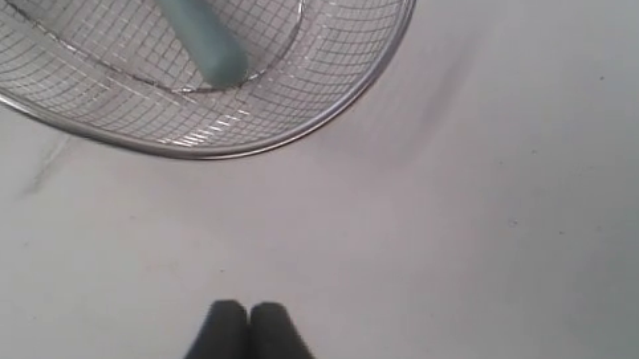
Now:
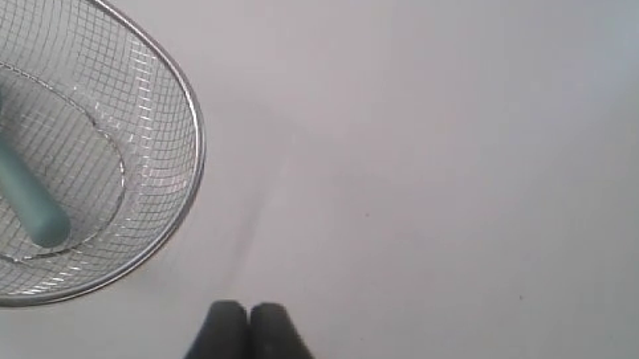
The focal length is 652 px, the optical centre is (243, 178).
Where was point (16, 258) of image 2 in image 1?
[174, 90]
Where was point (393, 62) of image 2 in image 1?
out of view
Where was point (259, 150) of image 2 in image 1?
out of view
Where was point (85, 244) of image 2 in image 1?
[253, 82]
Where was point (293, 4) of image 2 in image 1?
out of view
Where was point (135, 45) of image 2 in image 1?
out of view
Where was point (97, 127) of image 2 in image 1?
out of view
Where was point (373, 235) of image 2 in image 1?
[620, 108]
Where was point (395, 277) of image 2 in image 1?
out of view
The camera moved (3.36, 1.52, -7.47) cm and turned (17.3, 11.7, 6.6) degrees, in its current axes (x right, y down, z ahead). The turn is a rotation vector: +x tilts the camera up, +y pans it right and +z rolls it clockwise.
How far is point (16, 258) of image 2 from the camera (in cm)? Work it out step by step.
In image 1: (174, 90)
Lens distortion: small
Without the rotation = (174, 90) rotated by (-17.3, -11.7, -6.6) degrees = (34, 306)
Disparity in y = 306 − 258 = 48 px
Pixels from centre = 306 − 178 = 128 px
Depth = (focal length × move down − pixels from centre × move ahead) / disparity = (652 × 1.52 − 128 × (-7.47)) / 48 = (991.04 − (-956.16)) / 48 = 1947.2 / 48 = 40.6 cm
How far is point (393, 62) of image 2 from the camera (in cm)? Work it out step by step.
In image 1: out of view, so can't triangulate
Estimated depth ≈ 51.3 cm
